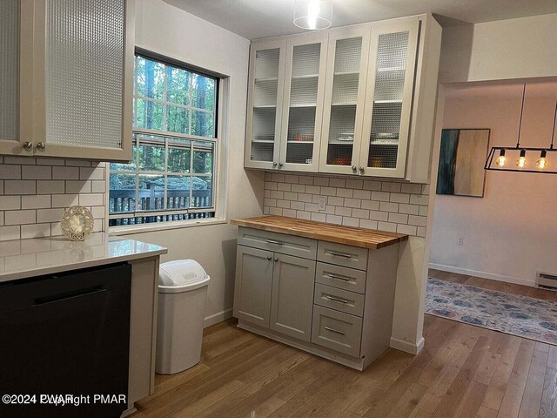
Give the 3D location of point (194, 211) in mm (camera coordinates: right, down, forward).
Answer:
(-684, 18, 3314)

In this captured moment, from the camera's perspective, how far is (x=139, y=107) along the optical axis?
2.84 meters

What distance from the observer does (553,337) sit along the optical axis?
3641 millimetres

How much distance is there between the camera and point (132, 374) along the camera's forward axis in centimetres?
214

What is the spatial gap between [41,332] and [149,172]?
4.79 ft

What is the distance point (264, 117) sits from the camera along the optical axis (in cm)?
352

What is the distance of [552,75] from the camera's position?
2.58 m

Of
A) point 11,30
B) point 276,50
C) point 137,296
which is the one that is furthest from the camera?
point 276,50

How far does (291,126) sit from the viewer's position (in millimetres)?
3326

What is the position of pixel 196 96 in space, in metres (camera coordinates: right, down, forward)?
(-0.66, -0.90, 3.26)

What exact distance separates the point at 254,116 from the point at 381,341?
211cm

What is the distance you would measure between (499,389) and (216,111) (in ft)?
9.57

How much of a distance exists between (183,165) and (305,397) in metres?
1.89

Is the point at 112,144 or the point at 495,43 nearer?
the point at 112,144

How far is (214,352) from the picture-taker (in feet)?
9.75

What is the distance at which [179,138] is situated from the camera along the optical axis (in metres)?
3.13

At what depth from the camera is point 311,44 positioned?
10.4 feet

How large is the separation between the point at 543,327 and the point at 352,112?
2.82 meters

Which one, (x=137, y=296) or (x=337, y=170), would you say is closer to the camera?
(x=137, y=296)

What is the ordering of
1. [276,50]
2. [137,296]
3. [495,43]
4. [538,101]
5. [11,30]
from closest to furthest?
[11,30], [137,296], [495,43], [276,50], [538,101]

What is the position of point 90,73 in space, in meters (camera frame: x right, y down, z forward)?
(-0.94, -0.68, 2.04)

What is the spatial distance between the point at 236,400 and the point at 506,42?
113 inches

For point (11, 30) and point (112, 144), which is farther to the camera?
point (112, 144)
